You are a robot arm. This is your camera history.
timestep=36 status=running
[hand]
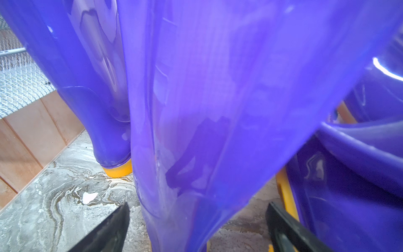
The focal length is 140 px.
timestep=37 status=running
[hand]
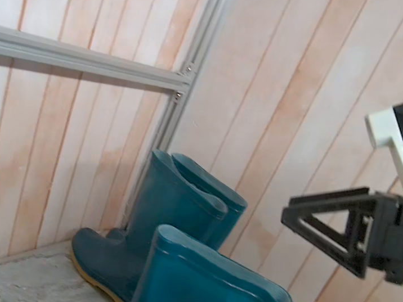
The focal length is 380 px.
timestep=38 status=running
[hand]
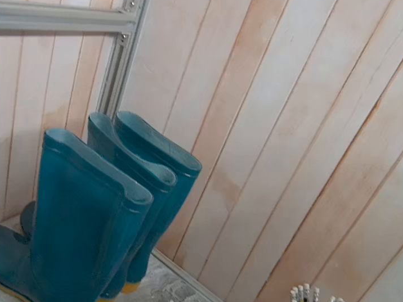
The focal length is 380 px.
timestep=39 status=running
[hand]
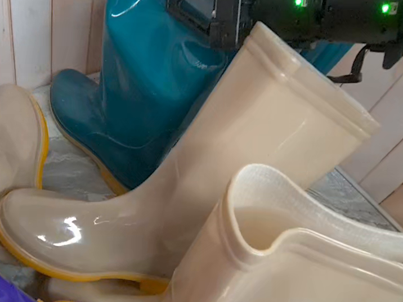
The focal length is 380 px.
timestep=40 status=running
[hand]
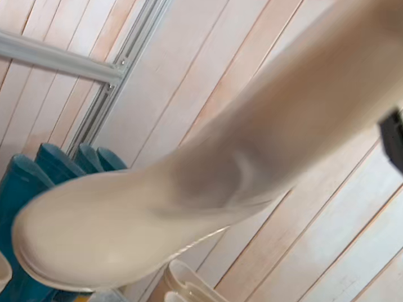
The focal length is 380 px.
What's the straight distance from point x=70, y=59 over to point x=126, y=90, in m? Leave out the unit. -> 0.221
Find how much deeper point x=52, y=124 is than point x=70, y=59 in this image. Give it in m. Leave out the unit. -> 0.126
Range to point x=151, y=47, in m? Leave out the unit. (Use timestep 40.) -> 0.859
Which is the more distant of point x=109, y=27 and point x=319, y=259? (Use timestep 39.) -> point x=109, y=27
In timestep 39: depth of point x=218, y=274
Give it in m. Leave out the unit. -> 0.231
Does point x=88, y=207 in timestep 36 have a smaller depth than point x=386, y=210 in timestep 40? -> Yes
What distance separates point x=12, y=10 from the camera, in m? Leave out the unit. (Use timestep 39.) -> 0.501
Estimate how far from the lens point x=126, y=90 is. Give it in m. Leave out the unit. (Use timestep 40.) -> 0.879
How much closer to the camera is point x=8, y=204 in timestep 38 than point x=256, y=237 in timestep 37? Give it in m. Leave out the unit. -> 0.158
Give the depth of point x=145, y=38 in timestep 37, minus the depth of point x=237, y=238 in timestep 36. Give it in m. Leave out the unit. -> 0.554
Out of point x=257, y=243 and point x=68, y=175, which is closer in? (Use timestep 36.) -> point x=257, y=243
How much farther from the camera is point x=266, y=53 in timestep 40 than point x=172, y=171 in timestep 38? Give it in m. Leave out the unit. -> 0.260
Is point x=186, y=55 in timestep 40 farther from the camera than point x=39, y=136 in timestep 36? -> Yes
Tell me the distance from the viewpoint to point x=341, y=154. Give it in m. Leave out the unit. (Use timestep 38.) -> 0.654
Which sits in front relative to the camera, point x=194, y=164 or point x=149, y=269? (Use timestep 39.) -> point x=194, y=164
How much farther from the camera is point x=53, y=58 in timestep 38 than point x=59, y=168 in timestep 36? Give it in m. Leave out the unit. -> 0.372
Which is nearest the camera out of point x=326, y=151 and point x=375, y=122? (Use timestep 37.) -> point x=375, y=122
